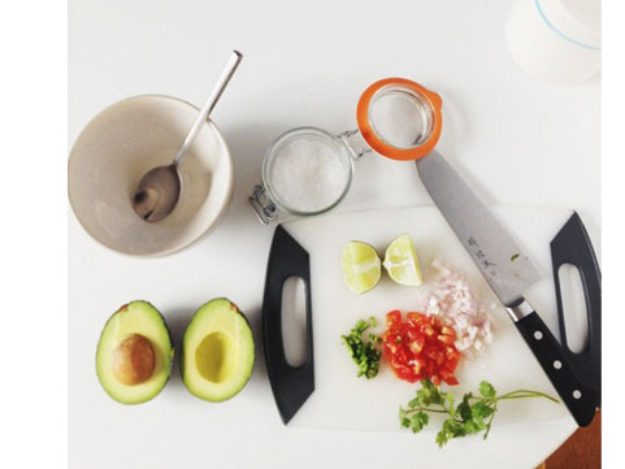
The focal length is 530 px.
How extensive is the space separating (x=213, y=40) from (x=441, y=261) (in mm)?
434

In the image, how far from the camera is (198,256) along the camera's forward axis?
72 cm

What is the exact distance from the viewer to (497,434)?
2.30ft

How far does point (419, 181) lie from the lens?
72cm

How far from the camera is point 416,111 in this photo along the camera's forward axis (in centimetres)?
71

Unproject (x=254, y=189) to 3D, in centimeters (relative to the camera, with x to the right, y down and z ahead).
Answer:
(-8, -6, 72)

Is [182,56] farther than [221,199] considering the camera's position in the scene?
Yes

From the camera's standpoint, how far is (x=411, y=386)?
705 mm

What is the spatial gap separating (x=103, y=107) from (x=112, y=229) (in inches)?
8.2

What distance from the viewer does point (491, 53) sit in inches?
28.8

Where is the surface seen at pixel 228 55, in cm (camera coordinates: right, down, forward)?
(-12, -25, 74)

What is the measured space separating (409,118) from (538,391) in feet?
1.33

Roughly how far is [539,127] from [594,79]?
4.0 inches

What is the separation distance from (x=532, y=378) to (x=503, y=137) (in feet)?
1.09

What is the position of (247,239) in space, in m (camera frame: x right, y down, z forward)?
(-0.09, 0.01, 0.72)

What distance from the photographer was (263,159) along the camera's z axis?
2.35ft

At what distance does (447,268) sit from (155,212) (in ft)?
1.26

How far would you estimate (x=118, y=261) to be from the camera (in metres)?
0.72

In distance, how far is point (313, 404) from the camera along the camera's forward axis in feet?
2.33
